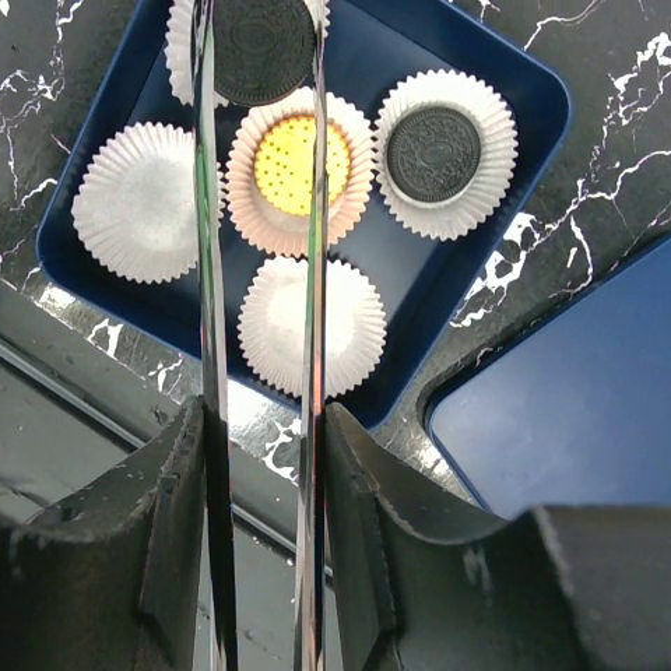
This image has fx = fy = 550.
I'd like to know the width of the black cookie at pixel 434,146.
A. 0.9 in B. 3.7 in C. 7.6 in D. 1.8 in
D
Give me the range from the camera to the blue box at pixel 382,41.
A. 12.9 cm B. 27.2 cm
B
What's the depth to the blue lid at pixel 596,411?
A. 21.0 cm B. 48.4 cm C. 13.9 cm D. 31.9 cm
D
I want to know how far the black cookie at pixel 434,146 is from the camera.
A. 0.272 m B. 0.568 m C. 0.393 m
A
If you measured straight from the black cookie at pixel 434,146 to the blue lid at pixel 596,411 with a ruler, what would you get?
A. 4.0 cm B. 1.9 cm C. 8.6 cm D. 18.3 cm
D
